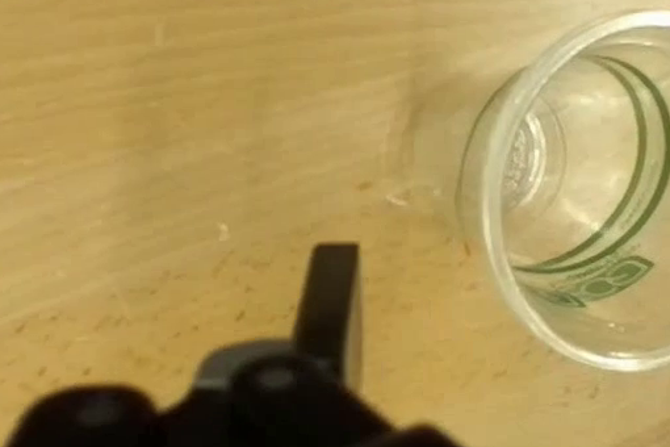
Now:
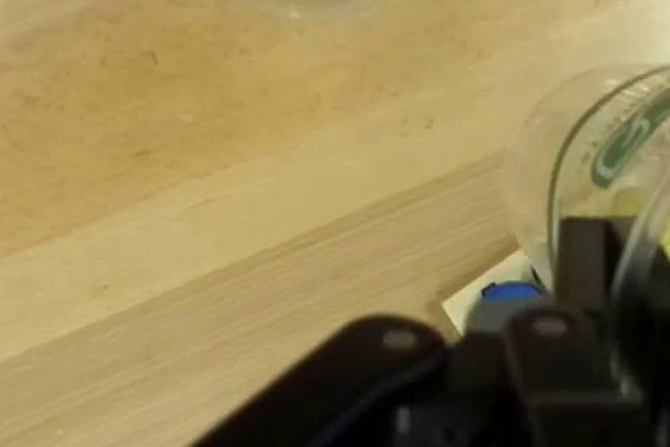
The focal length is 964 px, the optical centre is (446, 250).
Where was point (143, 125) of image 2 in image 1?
hidden
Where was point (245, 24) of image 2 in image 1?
[413, 281]
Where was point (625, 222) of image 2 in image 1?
moved
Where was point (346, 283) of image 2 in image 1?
out of view
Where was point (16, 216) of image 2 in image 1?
out of view
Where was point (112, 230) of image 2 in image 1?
out of view
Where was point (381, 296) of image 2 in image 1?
out of view
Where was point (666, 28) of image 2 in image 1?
out of view
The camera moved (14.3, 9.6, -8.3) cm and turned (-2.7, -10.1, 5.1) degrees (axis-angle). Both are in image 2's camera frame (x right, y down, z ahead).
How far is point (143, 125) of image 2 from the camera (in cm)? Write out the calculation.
Same point in image 1: hidden, so can't triangulate
Depth by eye ≈ 43.6 cm
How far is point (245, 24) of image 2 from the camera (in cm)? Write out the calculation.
Same point in image 1: (413, 281)
Lens distortion: small
Without the rotation = (413, 281) rotated by (2.7, 10.1, -5.1) degrees = (585, 231)
Shift in x = 585 - 245 = 340 px
Pixels from centre = 585 - 446 = 139 px
Depth = (focal length × move right - pixels from centre × move ahead) / shift = (964 × 14.3 - 139 × (-8.3)) / 340 = (13785.2 - (-1153.7)) / 340 = 14938.9 / 340 = 43.9 cm
